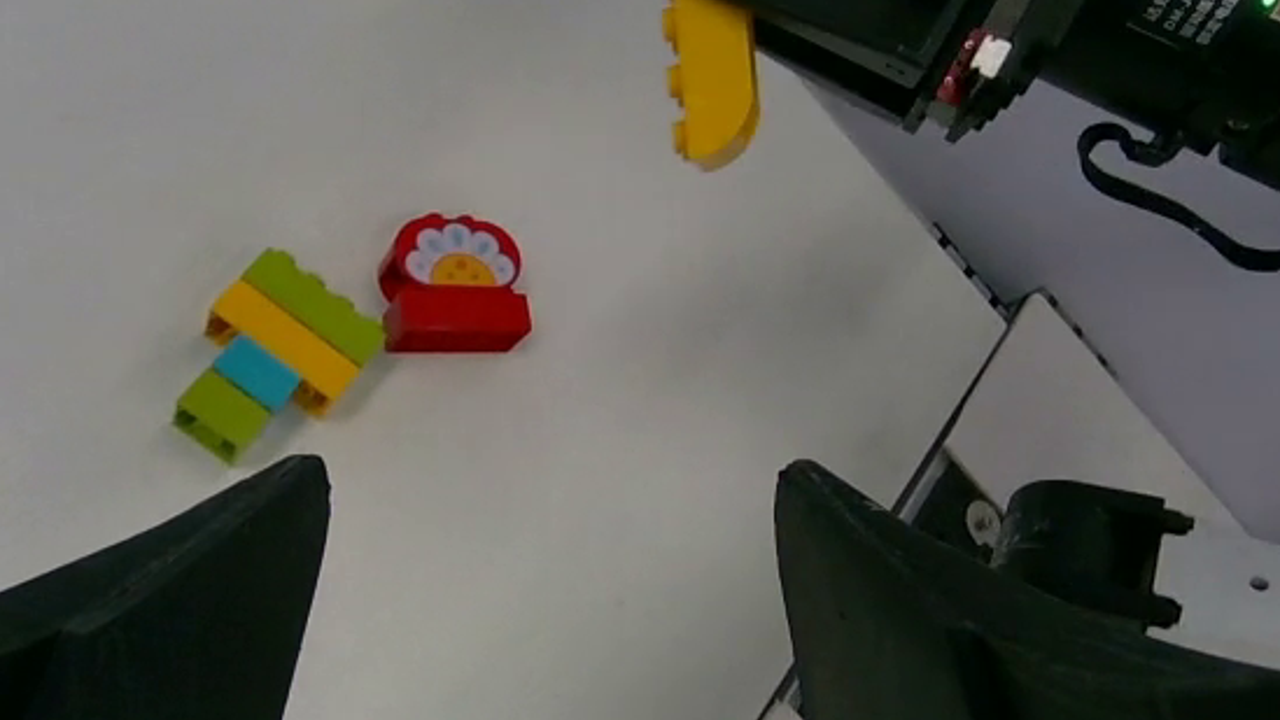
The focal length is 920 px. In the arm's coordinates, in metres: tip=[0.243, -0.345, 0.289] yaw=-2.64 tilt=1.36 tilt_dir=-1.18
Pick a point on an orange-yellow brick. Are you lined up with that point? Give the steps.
Orange-yellow brick: at (243, 313)
Spot straight below the gripper: (266, 668)
Offset right in the picture: about -0.036 m
Offset up in the picture: about 0.135 m
Picture right, in the arm's axes = (cos(yaw), sin(yaw)) = (cos(-2.64), sin(-2.64)) = (-0.877, -0.481)
Picture up, in the arm's axes = (-sin(yaw), cos(yaw)) = (0.481, -0.877)
Move = offset right * picture right + offset up * picture up = -0.036 * (-0.877, -0.481) + 0.135 * (0.481, -0.877) = (0.097, -0.101) m
New position = tip + move = (0.243, -0.345) + (0.097, -0.101) = (0.340, -0.446) m
Length of the move = sqrt(0.097^2 + (-0.101)^2) = 0.140 m
Lined up (within 0.02 m)? 0.140 >= 0.02, so no
